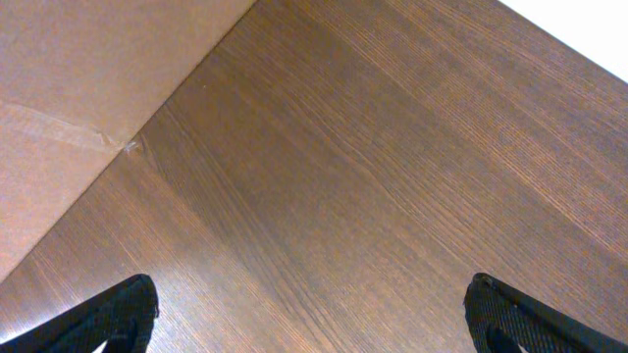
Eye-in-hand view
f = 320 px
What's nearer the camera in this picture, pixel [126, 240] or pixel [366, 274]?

pixel [366, 274]

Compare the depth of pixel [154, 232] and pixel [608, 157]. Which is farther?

pixel [154, 232]

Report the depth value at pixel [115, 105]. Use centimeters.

36.3

